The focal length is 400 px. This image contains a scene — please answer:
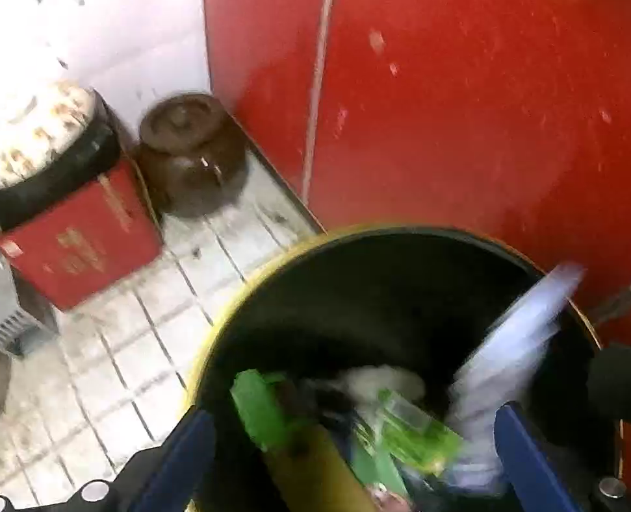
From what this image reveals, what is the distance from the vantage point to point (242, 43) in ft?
1.894

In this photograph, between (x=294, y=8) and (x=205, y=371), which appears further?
(x=294, y=8)

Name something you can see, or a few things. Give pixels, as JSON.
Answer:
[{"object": "toy car", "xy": [262, 413]}]

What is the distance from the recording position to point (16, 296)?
54.2 centimetres

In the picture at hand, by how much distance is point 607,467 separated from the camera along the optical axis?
0.529 feet

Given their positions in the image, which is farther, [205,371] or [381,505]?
[381,505]

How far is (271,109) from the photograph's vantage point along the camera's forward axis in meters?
0.608

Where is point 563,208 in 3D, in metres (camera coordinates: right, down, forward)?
(0.180, -0.040, 0.253)

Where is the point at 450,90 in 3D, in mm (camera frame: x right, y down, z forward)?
(106, -138, 295)

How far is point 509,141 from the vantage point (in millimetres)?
269

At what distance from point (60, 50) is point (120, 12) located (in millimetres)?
123

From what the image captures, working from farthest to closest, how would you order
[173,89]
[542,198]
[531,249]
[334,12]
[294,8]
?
[173,89]
[294,8]
[334,12]
[531,249]
[542,198]

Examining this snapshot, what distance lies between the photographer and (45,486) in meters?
0.515

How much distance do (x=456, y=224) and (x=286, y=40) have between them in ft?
1.045

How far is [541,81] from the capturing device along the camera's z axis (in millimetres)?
218

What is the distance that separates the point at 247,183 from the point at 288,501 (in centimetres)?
68.5

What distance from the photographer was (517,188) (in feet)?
0.934

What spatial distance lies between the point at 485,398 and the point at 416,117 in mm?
259
